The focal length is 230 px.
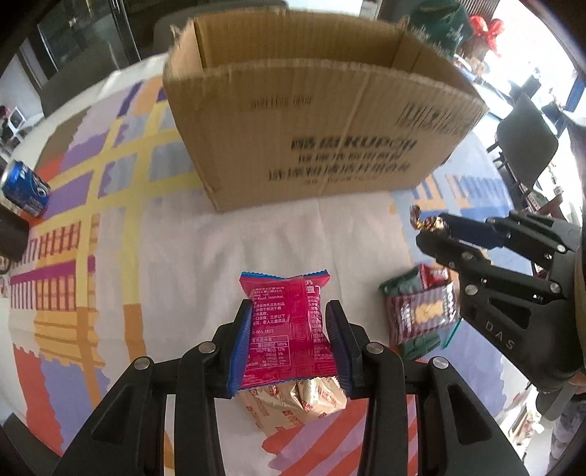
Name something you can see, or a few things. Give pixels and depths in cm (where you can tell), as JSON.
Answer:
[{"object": "small candy", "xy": [427, 222], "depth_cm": 14.1}, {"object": "beige snack pack", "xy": [293, 401], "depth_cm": 13.6}, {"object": "open cardboard box", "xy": [322, 121], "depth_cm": 11.8}, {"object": "blue can", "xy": [26, 186]}, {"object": "pink-red snack packet", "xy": [287, 326], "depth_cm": 10.2}]

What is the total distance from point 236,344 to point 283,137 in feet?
0.382

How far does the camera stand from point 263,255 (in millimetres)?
203

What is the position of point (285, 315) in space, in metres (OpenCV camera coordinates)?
(-0.002, 0.032, 0.105)

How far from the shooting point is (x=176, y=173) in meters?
0.224

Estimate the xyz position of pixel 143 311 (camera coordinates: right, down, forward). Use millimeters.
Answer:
(-142, 61, 178)

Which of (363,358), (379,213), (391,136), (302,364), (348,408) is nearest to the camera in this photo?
(363,358)

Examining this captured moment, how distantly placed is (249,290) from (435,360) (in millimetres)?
105

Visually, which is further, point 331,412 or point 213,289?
point 213,289

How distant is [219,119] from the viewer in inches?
3.96

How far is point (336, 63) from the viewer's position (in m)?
0.079

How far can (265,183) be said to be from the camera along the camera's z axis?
0.175 m

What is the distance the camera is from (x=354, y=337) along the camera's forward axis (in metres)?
0.081

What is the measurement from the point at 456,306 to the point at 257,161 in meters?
0.233

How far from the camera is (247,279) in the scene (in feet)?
0.458

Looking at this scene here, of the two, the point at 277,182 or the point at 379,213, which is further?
the point at 379,213

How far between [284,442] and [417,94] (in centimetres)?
29.0

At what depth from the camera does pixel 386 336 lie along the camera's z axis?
188 mm
